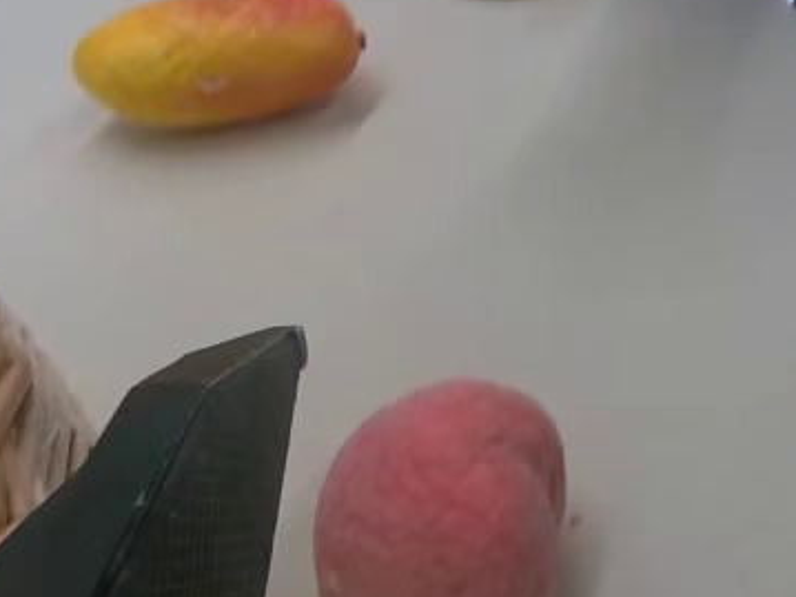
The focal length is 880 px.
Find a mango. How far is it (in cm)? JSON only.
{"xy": [245, 52], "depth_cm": 33.1}
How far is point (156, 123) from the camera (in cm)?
34.6
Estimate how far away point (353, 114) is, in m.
0.350
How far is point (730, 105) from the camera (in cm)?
33.4
